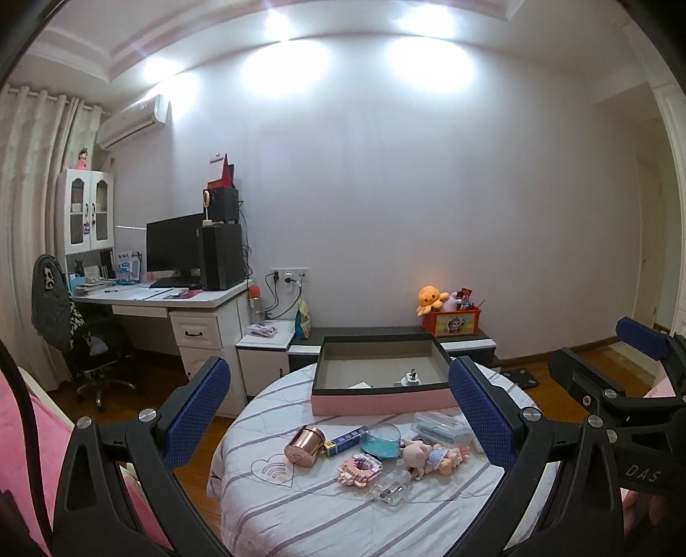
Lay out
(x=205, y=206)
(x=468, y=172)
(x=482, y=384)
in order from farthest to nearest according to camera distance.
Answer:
(x=468, y=172) > (x=205, y=206) > (x=482, y=384)

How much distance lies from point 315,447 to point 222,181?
1399 mm

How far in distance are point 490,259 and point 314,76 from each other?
5.557 feet

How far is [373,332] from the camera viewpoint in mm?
1557

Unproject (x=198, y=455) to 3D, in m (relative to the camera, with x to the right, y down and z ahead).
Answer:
(-0.675, 0.846, 0.951)

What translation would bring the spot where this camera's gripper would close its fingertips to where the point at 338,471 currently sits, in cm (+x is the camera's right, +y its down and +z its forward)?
(0.3, 22.0, 16.0)

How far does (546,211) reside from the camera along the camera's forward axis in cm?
141.0

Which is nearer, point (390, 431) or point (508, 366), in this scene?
point (390, 431)

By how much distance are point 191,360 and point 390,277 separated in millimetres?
1233

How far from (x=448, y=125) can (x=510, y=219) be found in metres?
0.741

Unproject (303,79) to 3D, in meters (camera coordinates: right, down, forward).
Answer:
(-0.224, -1.365, 1.383)

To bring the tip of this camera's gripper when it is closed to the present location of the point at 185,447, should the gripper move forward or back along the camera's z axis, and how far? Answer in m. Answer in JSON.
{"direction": "back", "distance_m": 0.067}

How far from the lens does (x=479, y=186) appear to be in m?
1.433

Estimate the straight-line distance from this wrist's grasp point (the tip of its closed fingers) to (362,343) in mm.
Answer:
510

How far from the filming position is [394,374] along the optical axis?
0.540 metres

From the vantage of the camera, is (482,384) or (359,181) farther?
(359,181)

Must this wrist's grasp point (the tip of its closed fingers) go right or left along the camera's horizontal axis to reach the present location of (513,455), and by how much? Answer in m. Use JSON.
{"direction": "right", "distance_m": 0.052}

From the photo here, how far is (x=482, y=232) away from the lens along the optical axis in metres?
1.484

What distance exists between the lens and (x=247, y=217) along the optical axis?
61.82 inches

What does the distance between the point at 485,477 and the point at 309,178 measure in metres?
1.588

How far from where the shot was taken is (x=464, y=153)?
1403 mm

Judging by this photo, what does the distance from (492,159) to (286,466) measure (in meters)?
1.885

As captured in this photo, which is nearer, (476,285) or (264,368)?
(264,368)

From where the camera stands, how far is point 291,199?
1532mm

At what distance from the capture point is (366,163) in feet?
4.805

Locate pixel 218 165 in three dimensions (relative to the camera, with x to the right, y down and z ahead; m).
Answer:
(-0.675, -0.669, 1.296)

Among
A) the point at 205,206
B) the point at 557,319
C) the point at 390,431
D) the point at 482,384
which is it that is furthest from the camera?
the point at 557,319
